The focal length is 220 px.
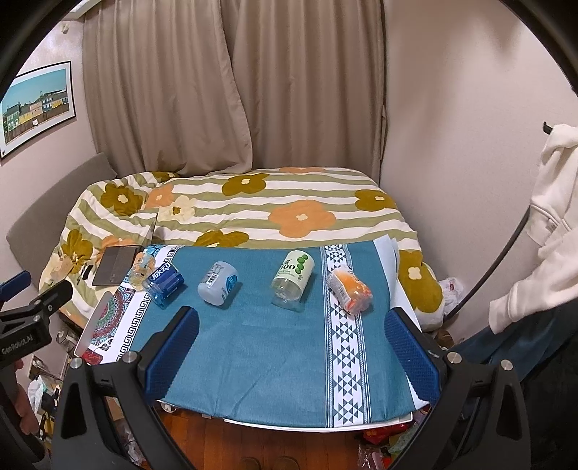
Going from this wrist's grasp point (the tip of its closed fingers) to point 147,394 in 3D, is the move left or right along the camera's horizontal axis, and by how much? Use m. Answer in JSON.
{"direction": "left", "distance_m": 0.052}

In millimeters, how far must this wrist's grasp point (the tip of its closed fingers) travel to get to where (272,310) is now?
306

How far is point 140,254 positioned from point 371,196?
1.054 m

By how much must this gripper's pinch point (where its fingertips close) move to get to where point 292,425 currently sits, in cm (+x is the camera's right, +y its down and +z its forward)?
(0.3, 23.0, 12.2)

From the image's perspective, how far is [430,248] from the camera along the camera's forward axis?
919 mm

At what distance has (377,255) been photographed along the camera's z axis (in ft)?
1.705

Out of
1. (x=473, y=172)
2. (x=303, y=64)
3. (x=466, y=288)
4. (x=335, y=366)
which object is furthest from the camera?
(x=303, y=64)

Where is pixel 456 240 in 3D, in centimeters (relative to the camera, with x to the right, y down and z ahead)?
(68.2, -2.7, 71.9)

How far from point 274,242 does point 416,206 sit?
773 mm

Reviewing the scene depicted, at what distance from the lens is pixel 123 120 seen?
3.545 ft

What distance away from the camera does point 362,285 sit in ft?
1.272

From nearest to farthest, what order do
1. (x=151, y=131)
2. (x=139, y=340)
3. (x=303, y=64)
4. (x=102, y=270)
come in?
(x=139, y=340) → (x=102, y=270) → (x=303, y=64) → (x=151, y=131)

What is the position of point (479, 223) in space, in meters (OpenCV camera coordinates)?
(0.680, -0.082, 0.575)

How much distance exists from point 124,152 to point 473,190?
2.149 m

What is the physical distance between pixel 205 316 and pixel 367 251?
410 millimetres

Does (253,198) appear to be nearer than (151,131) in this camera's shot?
Yes

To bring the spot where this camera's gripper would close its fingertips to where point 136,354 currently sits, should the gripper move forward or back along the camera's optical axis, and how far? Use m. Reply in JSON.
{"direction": "back", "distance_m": 0.064}

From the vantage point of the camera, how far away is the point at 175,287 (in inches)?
17.40

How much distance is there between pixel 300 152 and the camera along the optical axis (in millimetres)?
1475

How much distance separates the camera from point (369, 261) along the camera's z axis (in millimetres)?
508

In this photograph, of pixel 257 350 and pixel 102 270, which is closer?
pixel 257 350

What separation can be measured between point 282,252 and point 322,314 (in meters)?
0.202

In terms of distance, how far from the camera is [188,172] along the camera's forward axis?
1.529 meters

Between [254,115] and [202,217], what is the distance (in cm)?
79.3

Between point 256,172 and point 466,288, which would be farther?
point 256,172

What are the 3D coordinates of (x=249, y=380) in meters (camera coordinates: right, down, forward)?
(-0.066, 0.218, 0.313)

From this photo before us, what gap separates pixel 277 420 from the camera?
25.8 cm
